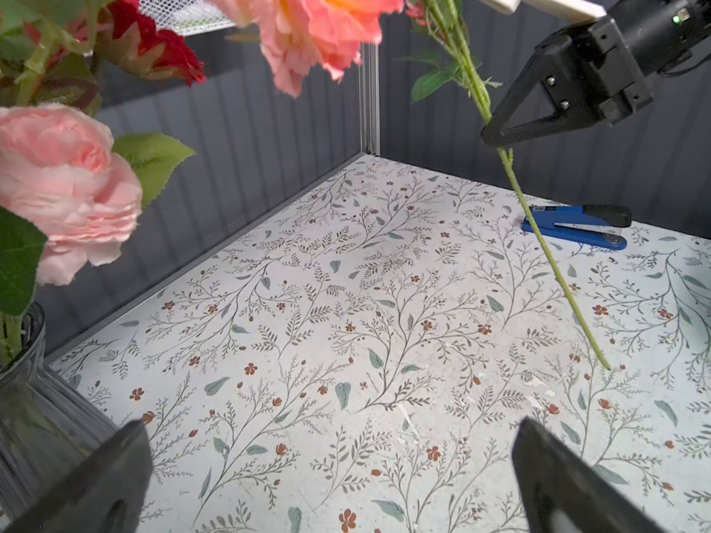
the pink flower at [59, 178] horizontal side vs hand: left
the vase sideways distance from gripper (cm; count right as positive): -21.3
Own-frame vertical fingertip shift toward the pink flower at [59, 178]: up
